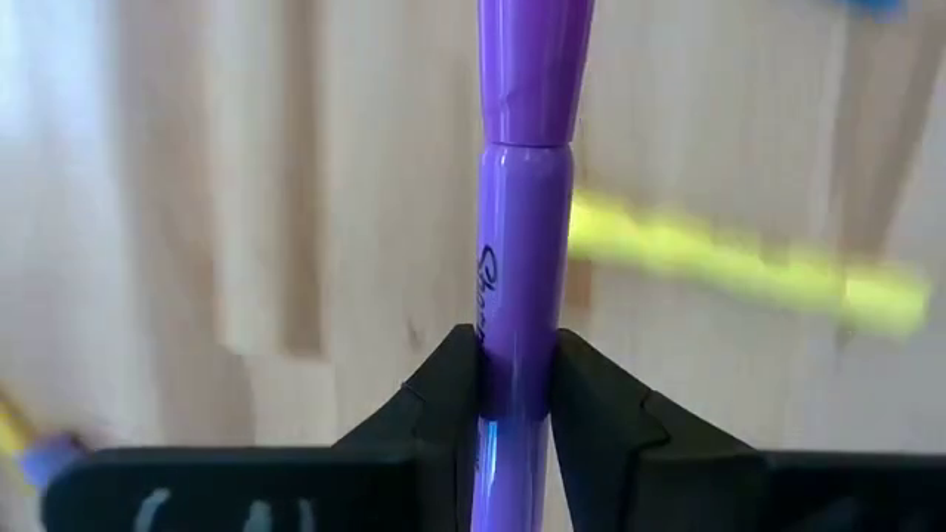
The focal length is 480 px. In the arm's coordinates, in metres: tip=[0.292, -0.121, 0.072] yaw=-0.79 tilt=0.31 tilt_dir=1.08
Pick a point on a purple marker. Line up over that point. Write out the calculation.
Purple marker: pixel (525, 222)
Where the gripper would land: (521, 354)
Gap right in the picture ≈ 0.001 m
Gap up in the picture ≈ 0.028 m
Picture right, in the arm's axes = (cos(yaw), sin(yaw)) = (cos(-0.79), sin(-0.79)) = (0.704, -0.710)
Picture up, in the arm's axes = (-sin(yaw), cos(yaw)) = (0.710, 0.704)
Move = gap right × picture right + gap up × picture up = 0.001 × (0.704, -0.710) + 0.028 × (0.710, 0.704) = (0.021, 0.019) m
New position = tip + move = (0.292, -0.121) + (0.021, 0.019) = (0.313, -0.102) m
Length of the move = √(0.021² + 0.019²) = 0.028 m
Lined up already (within 0.02 m)? 0.028 ≥ 0.02, so no
